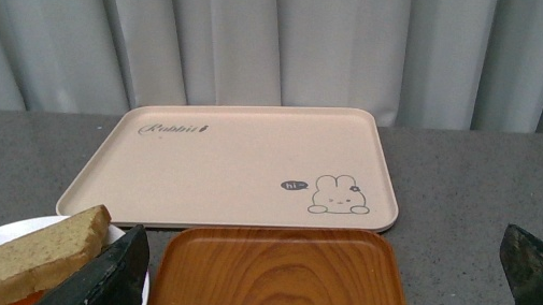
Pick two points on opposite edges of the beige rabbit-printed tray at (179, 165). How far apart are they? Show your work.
Actual size ≈ 37.9 cm
Opposite edges: (86, 164), (386, 169)
Size in pixels = √((386 - 86)² + (169 - 164)²) = 300 px
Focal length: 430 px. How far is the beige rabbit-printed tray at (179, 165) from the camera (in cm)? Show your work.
Depth = focal length · actual size / size in pixels = 430 · 37.9 / 300 = 54.3 cm
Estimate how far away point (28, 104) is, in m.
0.71
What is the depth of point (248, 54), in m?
0.61
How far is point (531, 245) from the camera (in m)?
0.09
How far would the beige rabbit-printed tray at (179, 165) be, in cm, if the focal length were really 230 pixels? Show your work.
Depth = focal length · actual size / size in pixels = 230 · 37.9 / 300 = 29.1 cm
